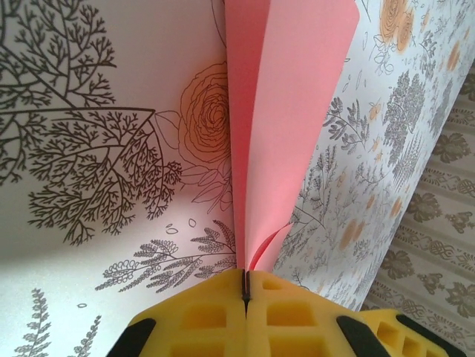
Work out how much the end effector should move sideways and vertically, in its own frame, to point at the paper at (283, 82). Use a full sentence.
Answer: To center the paper at (283, 82) on the tool axis, the gripper moves 1.6cm right and 5.5cm up.
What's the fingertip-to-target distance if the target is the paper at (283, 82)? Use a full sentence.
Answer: The distance separating the paper at (283, 82) from the fingertips is 8.3cm.
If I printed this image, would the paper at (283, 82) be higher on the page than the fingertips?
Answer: Yes.
